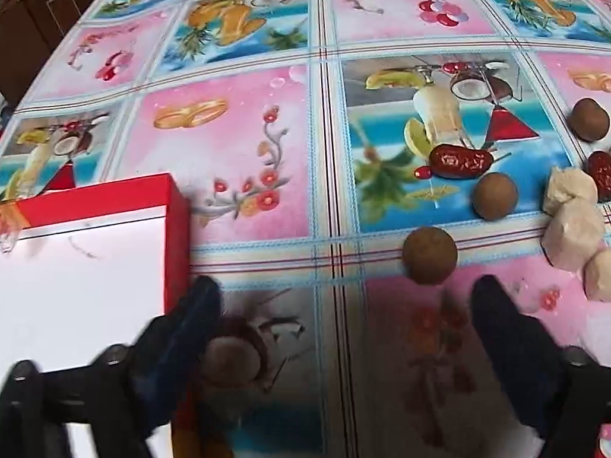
- Could you tell me the width of the brown round fruit at 429,253 in centimetres?
- It measures about 2.2 centimeters.
- Estimate the camera's range to the brown round fruit at 429,253. In centimetres, please.
- It's about 13.2 centimeters away.
